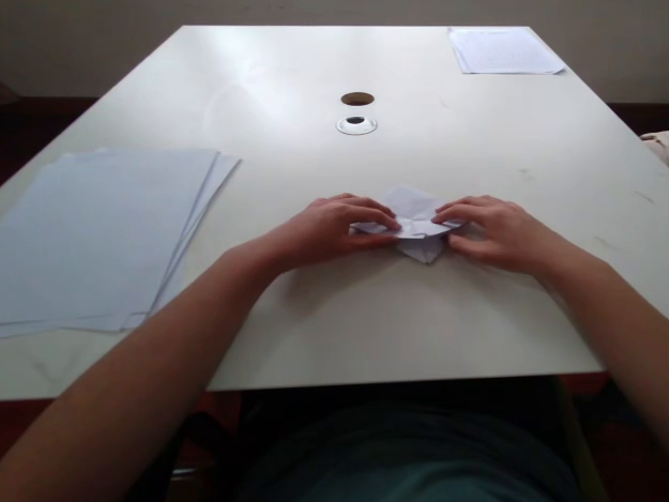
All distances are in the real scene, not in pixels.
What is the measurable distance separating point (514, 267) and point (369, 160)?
10.84 inches

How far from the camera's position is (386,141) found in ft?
1.556

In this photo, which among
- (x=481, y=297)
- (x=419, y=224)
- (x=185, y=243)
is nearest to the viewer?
(x=481, y=297)

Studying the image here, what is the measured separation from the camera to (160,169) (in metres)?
0.491

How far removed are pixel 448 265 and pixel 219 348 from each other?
0.741 ft

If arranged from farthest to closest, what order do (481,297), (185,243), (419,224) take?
(185,243) > (419,224) > (481,297)

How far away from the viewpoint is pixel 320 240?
12.70 inches

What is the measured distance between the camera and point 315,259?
336 millimetres

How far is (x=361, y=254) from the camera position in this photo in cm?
36.9

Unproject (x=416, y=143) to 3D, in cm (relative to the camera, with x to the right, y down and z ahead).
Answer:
(12.2, -21.4, 46.3)

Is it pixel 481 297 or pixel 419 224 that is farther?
pixel 419 224

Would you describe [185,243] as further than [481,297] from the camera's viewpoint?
Yes

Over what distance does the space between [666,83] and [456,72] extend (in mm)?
1446

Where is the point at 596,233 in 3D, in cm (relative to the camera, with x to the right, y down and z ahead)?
(30.2, -2.1, 34.5)

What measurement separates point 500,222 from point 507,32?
81.7 cm

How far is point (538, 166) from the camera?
1.350ft

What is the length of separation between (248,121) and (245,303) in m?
0.412

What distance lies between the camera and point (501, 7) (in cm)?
105.1

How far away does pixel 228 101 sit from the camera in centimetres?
58.5

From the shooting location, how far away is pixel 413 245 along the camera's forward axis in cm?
36.2

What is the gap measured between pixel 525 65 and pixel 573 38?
103.6 cm

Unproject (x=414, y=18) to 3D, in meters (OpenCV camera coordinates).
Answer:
(0.309, -1.244, 1.101)
